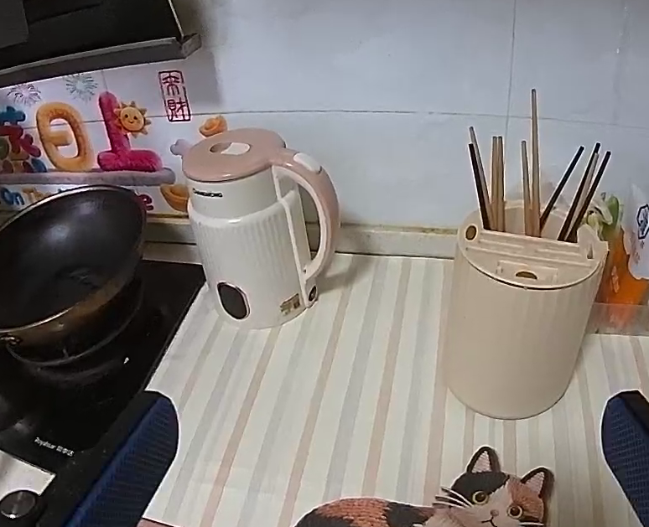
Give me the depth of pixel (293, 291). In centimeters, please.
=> 68.5 cm
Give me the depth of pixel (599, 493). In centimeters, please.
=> 44.6 cm
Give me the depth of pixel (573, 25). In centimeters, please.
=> 51.4 cm
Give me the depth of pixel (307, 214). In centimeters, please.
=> 73.0 cm
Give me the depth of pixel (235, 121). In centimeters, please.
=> 71.4 cm
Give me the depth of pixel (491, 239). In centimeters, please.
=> 47.0 cm
